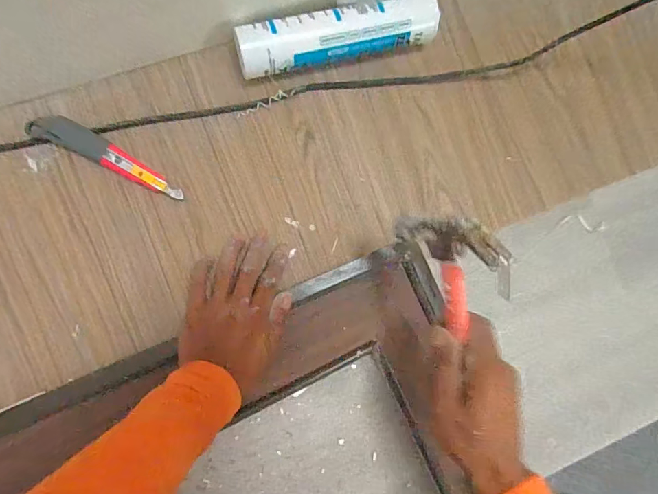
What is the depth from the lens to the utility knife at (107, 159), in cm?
42.2
